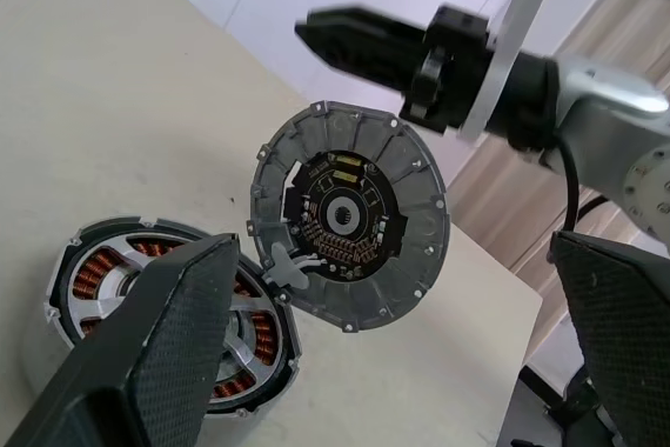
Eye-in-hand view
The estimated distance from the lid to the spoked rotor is 90 millimeters.
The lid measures 79 millimeters across.
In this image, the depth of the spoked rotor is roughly 169 millimeters.
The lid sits 175 millimeters from the camera.
